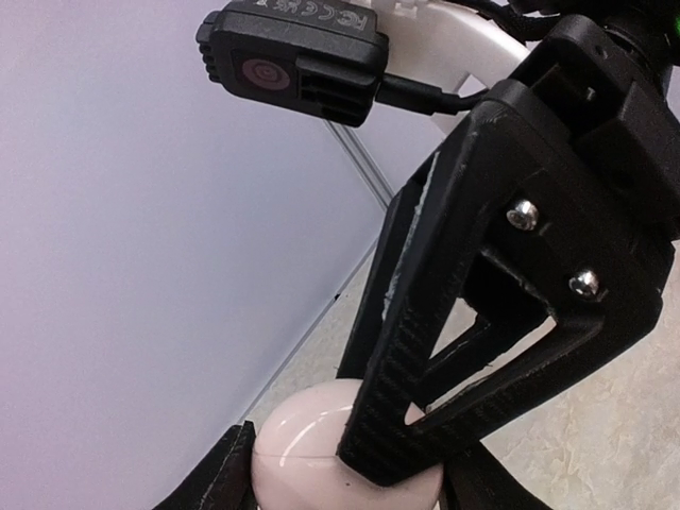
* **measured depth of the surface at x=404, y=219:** 11.3 cm.
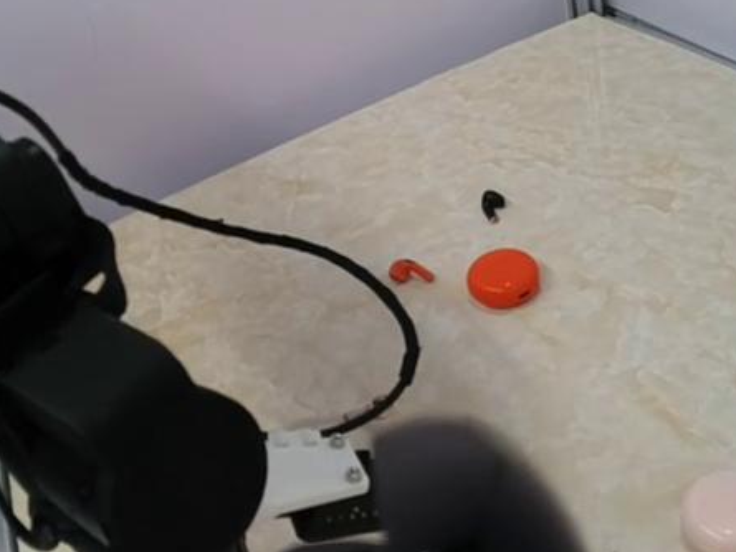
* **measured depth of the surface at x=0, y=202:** 25.3 cm.
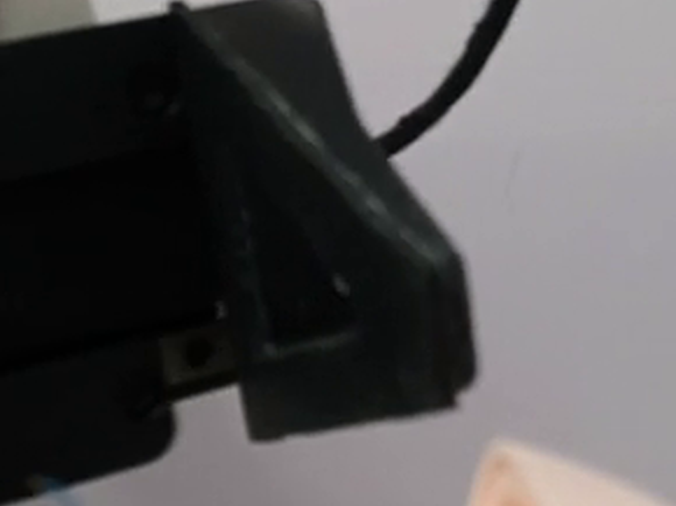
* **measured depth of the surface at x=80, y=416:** 17.8 cm.
